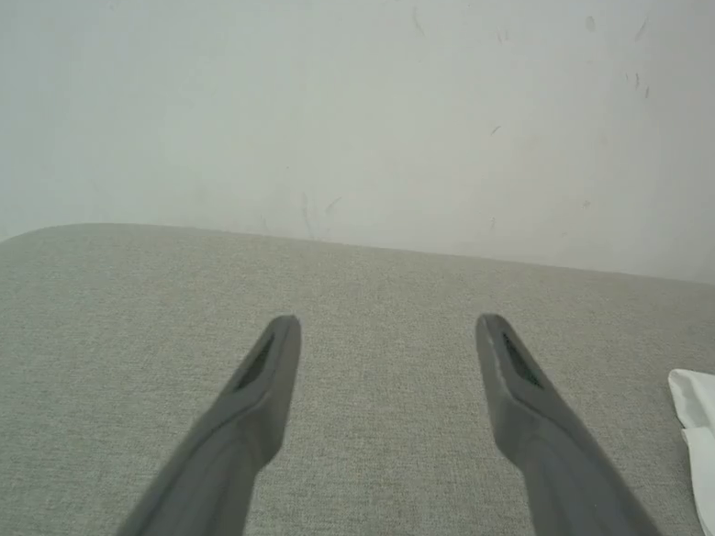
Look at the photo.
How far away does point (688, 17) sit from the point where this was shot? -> The depth is 47.4 centimetres.
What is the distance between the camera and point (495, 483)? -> That's 23.4 centimetres.
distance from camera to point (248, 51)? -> Close to 52.8 centimetres.
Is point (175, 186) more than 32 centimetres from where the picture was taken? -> Yes
